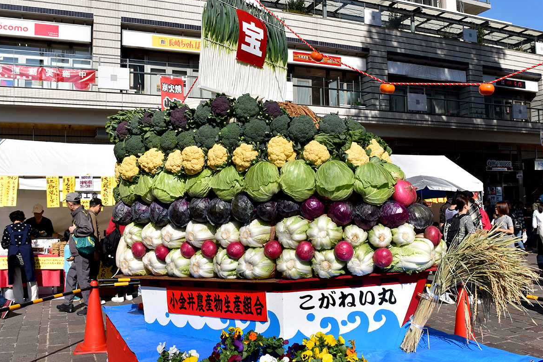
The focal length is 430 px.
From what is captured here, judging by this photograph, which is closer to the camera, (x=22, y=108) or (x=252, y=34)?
(x=252, y=34)

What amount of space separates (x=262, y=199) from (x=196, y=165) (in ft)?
2.46

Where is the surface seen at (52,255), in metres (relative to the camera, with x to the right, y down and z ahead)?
(-4.74, 1.62, 9.25)

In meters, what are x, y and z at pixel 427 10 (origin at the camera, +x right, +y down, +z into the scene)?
(8.46, -9.26, 23.18)

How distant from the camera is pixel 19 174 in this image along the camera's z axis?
368 inches

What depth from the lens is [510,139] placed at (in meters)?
22.3

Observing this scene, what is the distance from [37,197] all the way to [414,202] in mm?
10096

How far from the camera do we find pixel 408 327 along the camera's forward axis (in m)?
3.72

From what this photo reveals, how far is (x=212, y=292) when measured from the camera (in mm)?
3881

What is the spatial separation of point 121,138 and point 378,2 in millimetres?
19973

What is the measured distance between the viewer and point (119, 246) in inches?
187

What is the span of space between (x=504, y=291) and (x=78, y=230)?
6704 millimetres

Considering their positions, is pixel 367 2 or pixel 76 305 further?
pixel 367 2

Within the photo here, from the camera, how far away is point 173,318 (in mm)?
4118

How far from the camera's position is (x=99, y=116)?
15145mm

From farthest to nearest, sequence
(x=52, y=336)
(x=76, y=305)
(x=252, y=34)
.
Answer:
(x=76, y=305), (x=52, y=336), (x=252, y=34)

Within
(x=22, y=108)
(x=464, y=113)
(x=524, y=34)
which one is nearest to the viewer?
(x=22, y=108)

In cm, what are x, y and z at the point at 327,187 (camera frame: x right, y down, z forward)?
(43, 5, 331)

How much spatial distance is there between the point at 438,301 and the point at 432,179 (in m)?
9.14

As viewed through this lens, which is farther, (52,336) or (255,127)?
(52,336)

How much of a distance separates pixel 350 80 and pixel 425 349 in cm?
1828

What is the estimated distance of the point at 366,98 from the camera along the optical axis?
19267 mm

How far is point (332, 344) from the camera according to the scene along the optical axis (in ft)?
9.57
